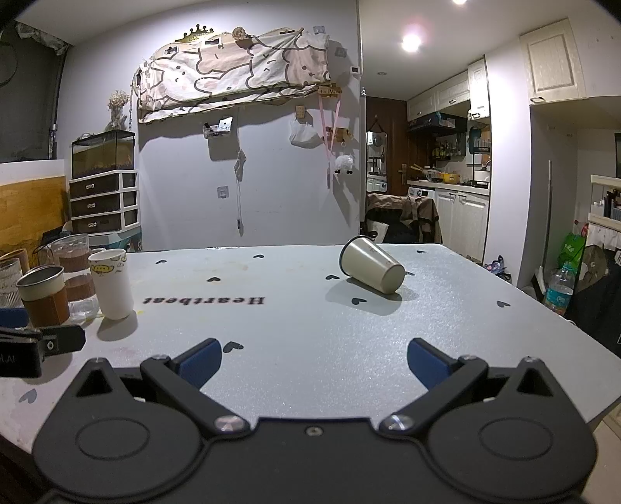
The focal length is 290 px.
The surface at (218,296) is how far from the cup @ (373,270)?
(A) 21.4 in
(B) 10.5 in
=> (B)
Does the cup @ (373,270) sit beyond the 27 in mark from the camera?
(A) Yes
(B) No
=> (B)
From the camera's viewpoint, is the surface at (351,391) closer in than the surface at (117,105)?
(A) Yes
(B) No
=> (A)
